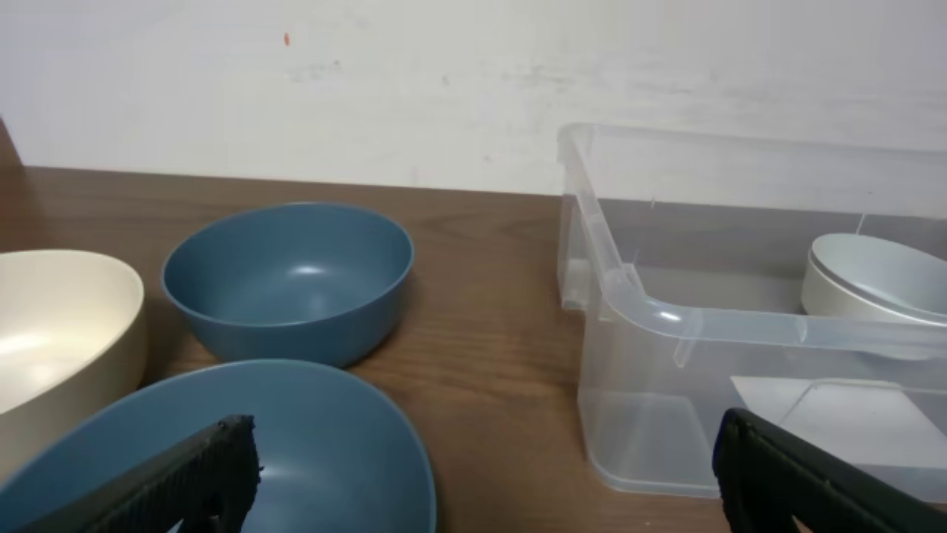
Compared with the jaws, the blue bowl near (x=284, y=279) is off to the left.
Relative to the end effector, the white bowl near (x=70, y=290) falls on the left.
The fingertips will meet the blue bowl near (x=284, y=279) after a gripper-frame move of 0.161m to the left, 0.113m down and 0.285m forward.
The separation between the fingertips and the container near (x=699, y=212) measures 0.411m.
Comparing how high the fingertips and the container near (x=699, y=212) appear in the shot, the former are lower.
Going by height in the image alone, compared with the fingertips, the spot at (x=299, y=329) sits higher.
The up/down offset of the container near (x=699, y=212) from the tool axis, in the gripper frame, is 0.076m down.
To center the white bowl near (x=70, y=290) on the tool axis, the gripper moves 0.285m to the left and 0.089m down.
